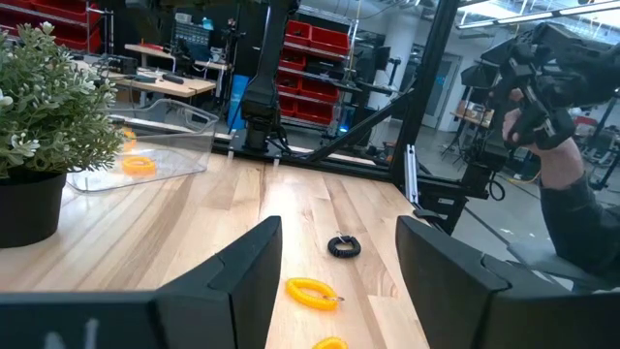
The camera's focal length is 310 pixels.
Of the black spring keychain at pixel column 341, row 253 and the orange spring keychain at pixel column 325, row 303, the fingers are closer to the orange spring keychain.
